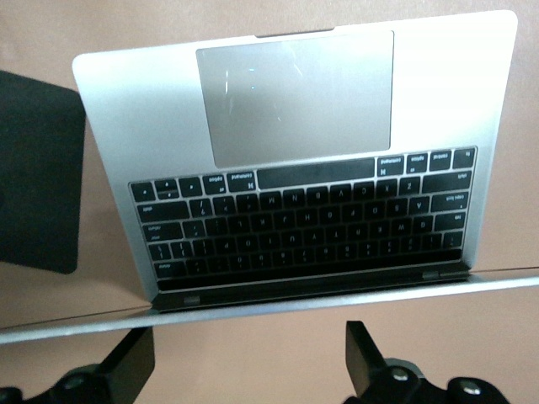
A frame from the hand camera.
In the tool frame, the silver-grey laptop is offset from the fingertips by 38 millimeters right, 86 millimeters up and 96 millimeters forward.
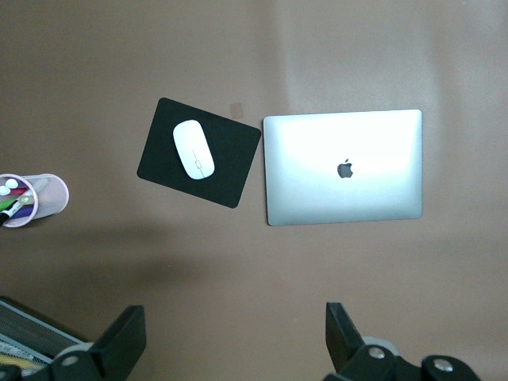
In the tool frame, the white mouse is offset from the fingertips by 106 millimeters left, 100 millimeters up and 421 millimeters forward.
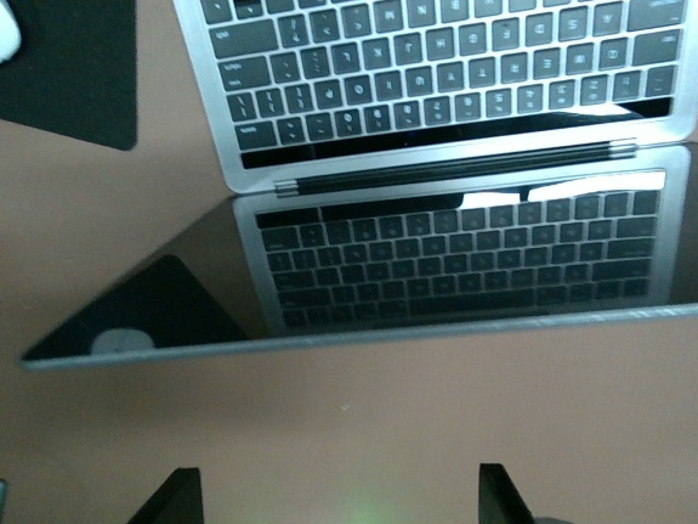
In the tool frame, the white mouse seen at (0, 35) is offset from the fingertips by 212 millimeters left, 207 millimeters up and 134 millimeters forward.
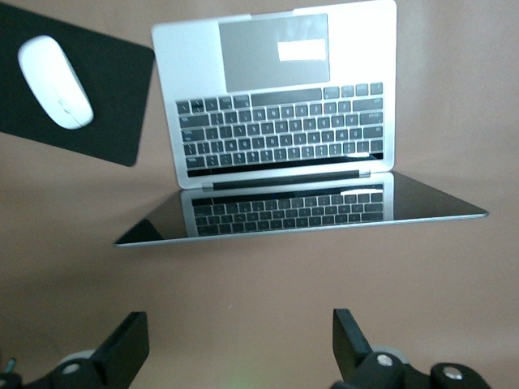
In the tool frame, the white mouse is offset from the fingertips by 259 millimeters left, 201 millimeters up and 243 millimeters forward.
